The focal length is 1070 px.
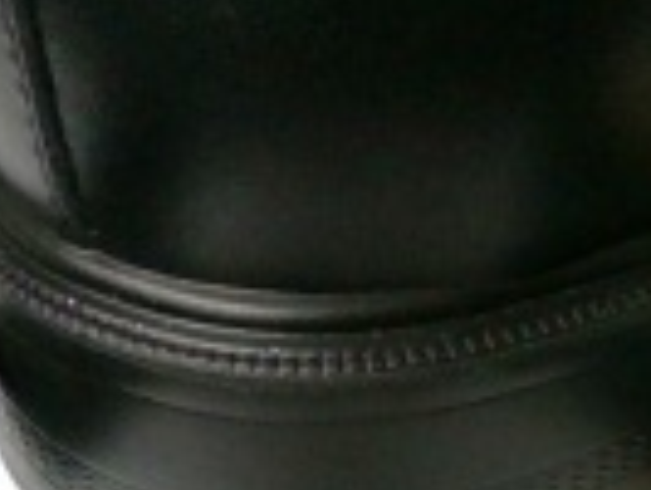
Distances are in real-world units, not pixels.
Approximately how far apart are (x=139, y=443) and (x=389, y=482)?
0.066 ft

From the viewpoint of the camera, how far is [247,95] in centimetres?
7.7

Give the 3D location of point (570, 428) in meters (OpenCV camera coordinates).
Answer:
(0.019, 0.015, 0.086)

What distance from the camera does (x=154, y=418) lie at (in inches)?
3.18

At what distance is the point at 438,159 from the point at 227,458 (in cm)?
2.9

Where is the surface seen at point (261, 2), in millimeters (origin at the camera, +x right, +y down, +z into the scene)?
(-4, -16, 71)

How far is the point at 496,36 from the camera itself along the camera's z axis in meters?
0.075

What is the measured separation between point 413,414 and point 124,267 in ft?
0.080

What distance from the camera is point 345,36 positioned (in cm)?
7.1

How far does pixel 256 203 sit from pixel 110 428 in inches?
0.94

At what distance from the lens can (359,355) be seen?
7.7 centimetres

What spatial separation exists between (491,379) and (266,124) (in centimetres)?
2.6

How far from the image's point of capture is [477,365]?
7.8 cm

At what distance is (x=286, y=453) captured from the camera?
0.264 ft

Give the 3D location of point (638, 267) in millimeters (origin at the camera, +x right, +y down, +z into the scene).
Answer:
(24, 2, 83)

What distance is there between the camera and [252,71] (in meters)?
0.078

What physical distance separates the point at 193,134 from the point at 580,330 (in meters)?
0.032

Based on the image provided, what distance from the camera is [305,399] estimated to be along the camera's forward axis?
0.252ft
